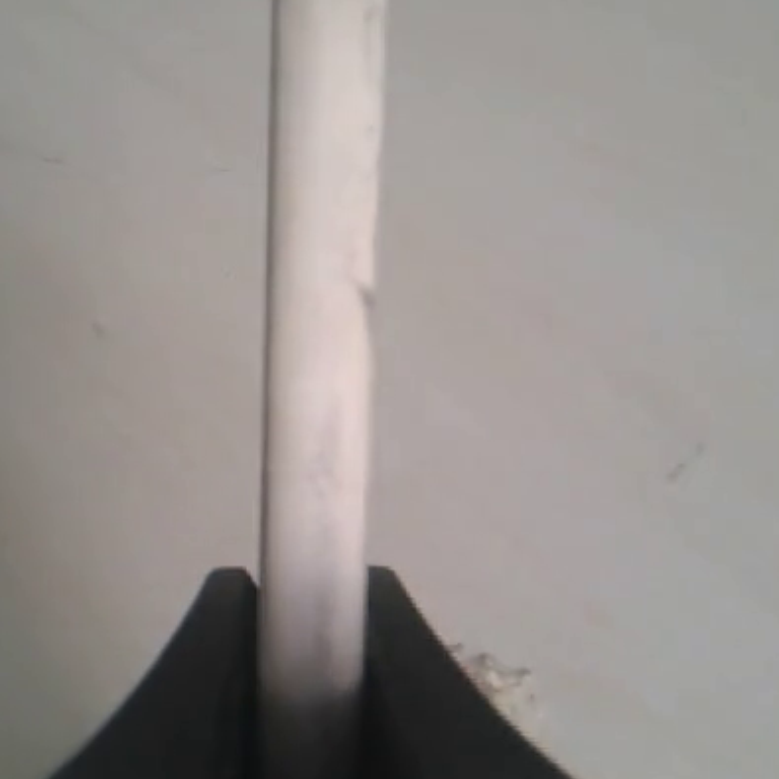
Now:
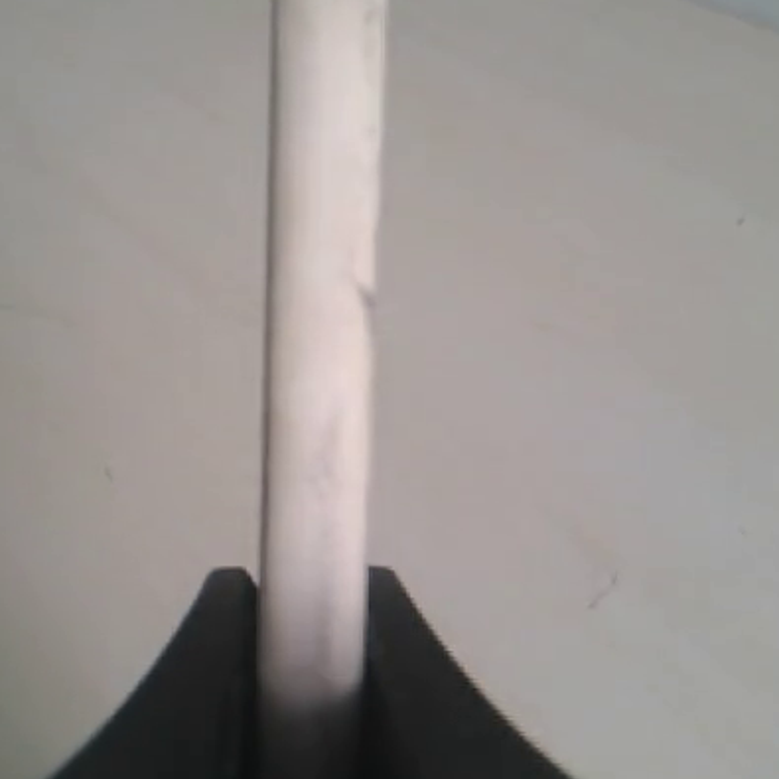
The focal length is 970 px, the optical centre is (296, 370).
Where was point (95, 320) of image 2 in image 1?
[83, 160]
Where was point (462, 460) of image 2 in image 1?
[508, 309]
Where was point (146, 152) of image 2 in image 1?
out of view
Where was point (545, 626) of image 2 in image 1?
[606, 494]
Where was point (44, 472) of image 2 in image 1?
[23, 326]
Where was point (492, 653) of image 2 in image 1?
[542, 525]
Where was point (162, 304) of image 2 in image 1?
[160, 141]
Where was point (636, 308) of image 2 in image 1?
[716, 136]
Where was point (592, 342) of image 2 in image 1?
[664, 174]
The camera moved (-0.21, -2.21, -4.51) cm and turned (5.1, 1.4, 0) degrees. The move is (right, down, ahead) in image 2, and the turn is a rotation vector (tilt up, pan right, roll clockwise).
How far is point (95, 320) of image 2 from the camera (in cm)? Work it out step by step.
Same point in image 1: (83, 160)
Lens distortion: small
With the camera's turn undone = (83, 160) rotated by (-5.1, -1.4, 0) degrees = (61, 248)
Disparity in y = 248 - 320 = -72 px
Pixels from centre = 248 - 370 = -122 px
Depth = (focal length * move down - pixels from centre * move ahead) / disparity = (970 * (-2.21) - (-122) * (-4.51)) / (-72) = (-2143.7 - 550.22) / (-72) = -2693.92 / (-72) = 37.4 cm
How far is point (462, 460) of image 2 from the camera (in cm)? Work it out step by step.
Same point in image 1: (508, 309)
Lens distortion: small
With the camera's turn undone = (508, 309) rotated by (-5.1, -1.4, 0) degrees = (483, 396)
Disparity in y = 396 - 460 = -64 px
Pixels from centre = 396 - 370 = 26 px
Depth = (focal length * move down - pixels from centre * move ahead) / disparity = (970 * (-2.21) - 26 * (-4.51)) / (-64) = (-2143.7 - (-117.26)) / (-64) = -2026.44 / (-64) = 31.7 cm
